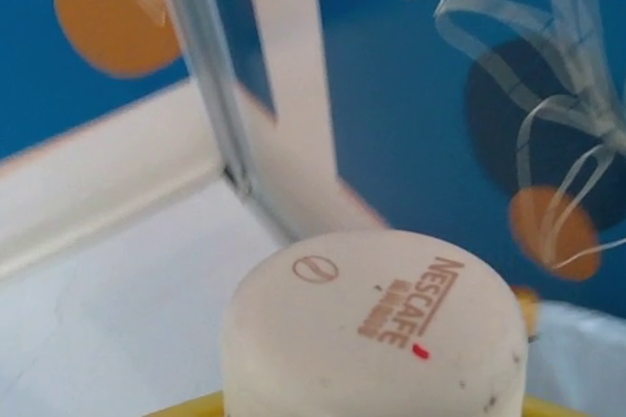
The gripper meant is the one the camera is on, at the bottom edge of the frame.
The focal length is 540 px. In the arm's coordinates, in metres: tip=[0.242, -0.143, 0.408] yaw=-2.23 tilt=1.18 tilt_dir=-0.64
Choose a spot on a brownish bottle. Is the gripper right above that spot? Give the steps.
Brownish bottle: pixel (372, 358)
Where the gripper would land: (373, 412)
Offset right in the picture ≈ 0.001 m
Offset up in the picture ≈ -0.009 m, after correcting for the viewing angle (in raw pixels, the point is above the landing spot)
Picture right, in the arm's axes = (cos(yaw), sin(yaw)) = (cos(-2.23), sin(-2.23)) = (-0.612, -0.790)
Picture up, in the arm's axes = (-sin(yaw), cos(yaw)) = (0.790, -0.612)
Move = offset right × picture right + offset up × picture up = 0.001 × (-0.612, -0.790) + (-0.009) × (0.790, -0.612) = (-0.008, 0.005) m
New position = tip + move = (0.242, -0.143) + (-0.008, 0.005) = (0.234, -0.138) m
Length of the move = √((-0.008)² + 0.005²) = 0.009 m
Lined up (within 0.02 m)? 0.009 < 0.02, so yes
